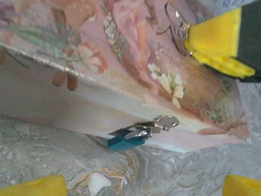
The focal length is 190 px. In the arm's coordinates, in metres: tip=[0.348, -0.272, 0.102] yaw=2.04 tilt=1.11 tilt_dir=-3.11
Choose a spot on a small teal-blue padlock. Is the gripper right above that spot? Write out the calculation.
Small teal-blue padlock: at (124, 141)
Going straight down, the gripper lands at: (72, 195)
Offset right in the image: about 0.019 m
Offset up in the image: about 0.039 m
Image right, in the arm's axes = (cos(yaw), sin(yaw)) = (cos(2.04), sin(2.04)) = (-0.452, 0.892)
Image up, in the arm's axes = (-sin(yaw), cos(yaw)) = (-0.892, -0.452)
Move = offset right * image right + offset up * image up = 0.019 * (-0.452, 0.892) + 0.039 * (-0.892, -0.452) = (-0.043, -0.001) m
Target = tip + move = (0.348, -0.272) + (-0.043, -0.001) = (0.305, -0.273) m
Length of the move = sqrt((-0.043)^2 + (-0.001)^2) = 0.043 m
Lined up (within 0.02 m)? 0.043 >= 0.02, so no
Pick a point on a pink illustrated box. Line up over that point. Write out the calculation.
Pink illustrated box: at (129, 71)
Going straight down, the gripper lands at: (72, 195)
Offset right in the image: about -0.014 m, after correcting for the viewing angle (in raw pixels, the point is right of the landing spot)
Offset up in the image: about 0.061 m
Image right, in the arm's axes = (cos(yaw), sin(yaw)) = (cos(2.04), sin(2.04)) = (-0.452, 0.892)
Image up, in the arm's axes = (-sin(yaw), cos(yaw)) = (-0.892, -0.452)
Move = offset right * image right + offset up * image up = -0.014 * (-0.452, 0.892) + 0.061 * (-0.892, -0.452) = (-0.048, -0.040) m
Target = tip + move = (0.348, -0.272) + (-0.048, -0.040) = (0.300, -0.312) m
Length of the move = sqrt((-0.048)^2 + (-0.040)^2) = 0.062 m
Lined up before moving (within 0.02 m)? 0.062 >= 0.02, so no
